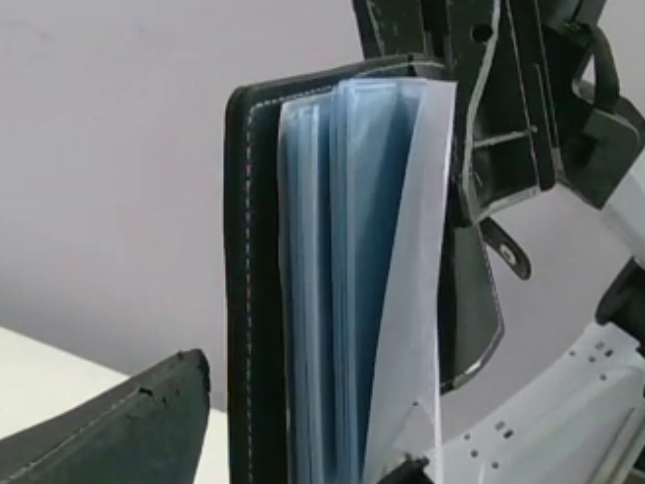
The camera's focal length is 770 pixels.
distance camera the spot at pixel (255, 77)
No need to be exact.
About 81 centimetres from the camera.
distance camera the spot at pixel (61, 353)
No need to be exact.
About 84 centimetres from the camera.
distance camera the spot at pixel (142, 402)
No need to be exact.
About 12 centimetres from the camera.
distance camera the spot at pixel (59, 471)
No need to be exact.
About 9 centimetres from the camera.
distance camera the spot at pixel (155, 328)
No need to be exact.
About 89 centimetres from the camera.
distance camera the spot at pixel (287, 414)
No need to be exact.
About 15 centimetres from the camera.
